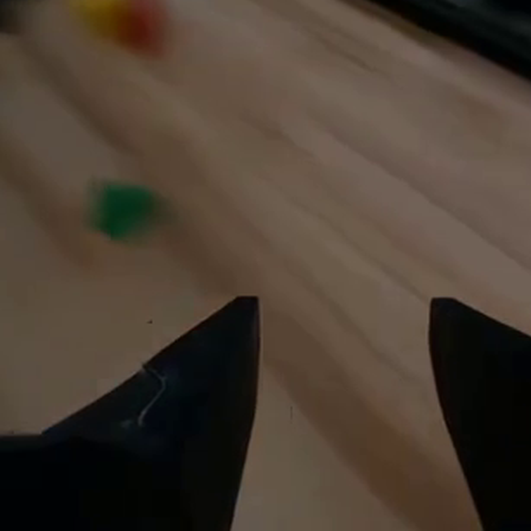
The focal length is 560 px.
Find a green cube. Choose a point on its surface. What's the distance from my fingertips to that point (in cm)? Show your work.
Where the fingertips would meet: at (349, 317), depth ≈ 10.9 cm
Green cube: at (121, 206), depth ≈ 36.5 cm
Ahead = object depth - fingertip depth = 36.5 - 10.9 = 25.6 cm
Right of the fingertips ≈ -12.3 cm
Down from the fingertips ≈ -2.9 cm
Distance = √(ahead² + right² + down²) = √(25.6² + (-12.3)² + (-2.9)²) = 28.5 cm
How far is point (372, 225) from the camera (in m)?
0.343
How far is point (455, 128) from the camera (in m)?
0.385
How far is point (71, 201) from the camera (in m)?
0.378
